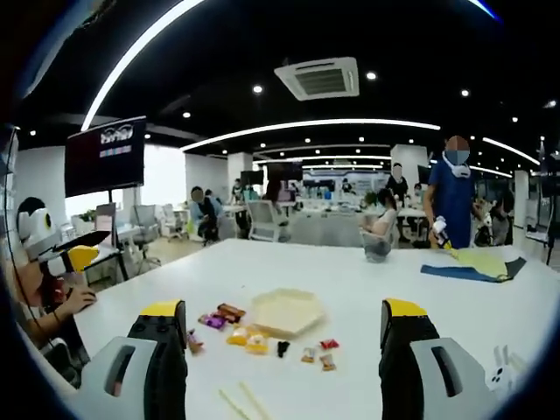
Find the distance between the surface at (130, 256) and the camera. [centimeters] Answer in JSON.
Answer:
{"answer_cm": 207.5}
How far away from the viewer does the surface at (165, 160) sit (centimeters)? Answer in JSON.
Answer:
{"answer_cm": 451.4}
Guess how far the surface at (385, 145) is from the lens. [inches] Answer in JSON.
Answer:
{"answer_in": 197.0}
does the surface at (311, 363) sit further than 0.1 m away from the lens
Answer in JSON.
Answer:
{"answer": true}
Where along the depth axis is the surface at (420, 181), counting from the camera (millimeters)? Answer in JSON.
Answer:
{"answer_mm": 2810}
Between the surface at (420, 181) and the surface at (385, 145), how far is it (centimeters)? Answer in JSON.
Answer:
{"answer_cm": 279.8}
